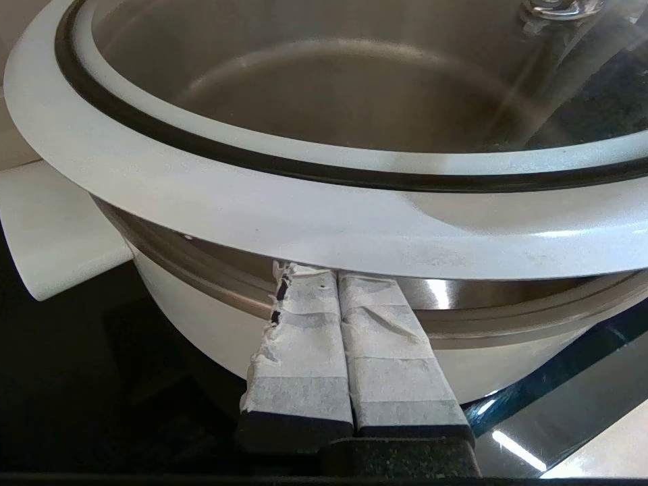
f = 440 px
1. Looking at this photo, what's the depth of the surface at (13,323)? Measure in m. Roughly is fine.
0.25
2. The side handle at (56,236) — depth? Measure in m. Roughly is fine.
0.19
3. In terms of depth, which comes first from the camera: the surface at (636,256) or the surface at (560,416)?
surface at (636,256)
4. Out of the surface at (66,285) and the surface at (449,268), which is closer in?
surface at (449,268)
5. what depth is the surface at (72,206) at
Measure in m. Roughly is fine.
0.19
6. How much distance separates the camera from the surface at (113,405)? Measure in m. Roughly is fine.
0.23
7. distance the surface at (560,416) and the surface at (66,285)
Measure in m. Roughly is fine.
0.26
